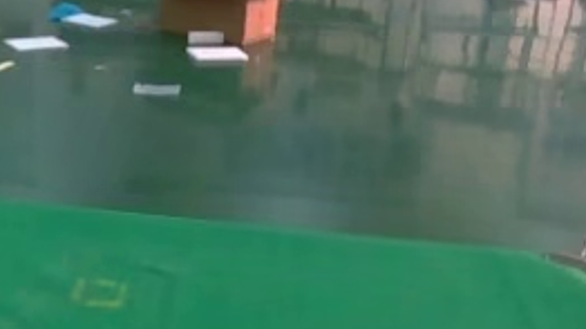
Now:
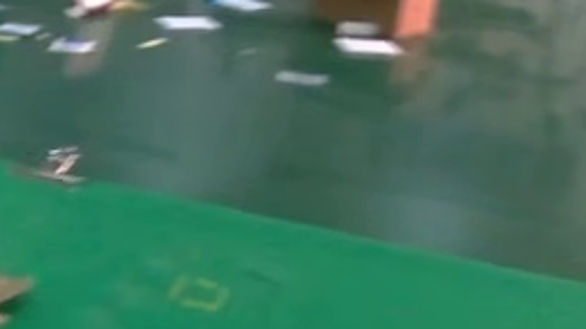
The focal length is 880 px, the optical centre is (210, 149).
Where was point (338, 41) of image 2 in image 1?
[188, 50]
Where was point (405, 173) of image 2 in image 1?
[266, 173]
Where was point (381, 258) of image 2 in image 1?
[269, 242]
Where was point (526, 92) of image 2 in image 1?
[370, 86]
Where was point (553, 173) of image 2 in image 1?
[403, 160]
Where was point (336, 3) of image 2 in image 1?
[182, 14]
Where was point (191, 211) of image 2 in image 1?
[80, 217]
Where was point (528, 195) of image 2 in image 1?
[383, 183]
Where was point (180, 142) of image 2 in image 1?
[41, 162]
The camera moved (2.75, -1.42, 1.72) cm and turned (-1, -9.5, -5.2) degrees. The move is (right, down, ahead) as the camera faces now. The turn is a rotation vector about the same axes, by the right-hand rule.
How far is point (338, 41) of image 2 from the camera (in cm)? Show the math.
Match in image 1: (188, 50)
Lens distortion: small
With the camera's turn undone = (188, 50) rotated by (1, 9.5, 5.2) degrees = (345, 38)
Disparity in x = 345 - 338 = 7 px, too small to triangulate
Depth ≈ 430.8 cm
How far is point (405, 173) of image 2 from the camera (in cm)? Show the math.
Match in image 1: (266, 173)
Lens distortion: small
With the camera's turn undone = (266, 173) rotated by (1, 9.5, 5.2) degrees = (413, 170)
Disparity in x = 413 - 405 = 8 px, too small to triangulate
Depth ≈ 297.3 cm
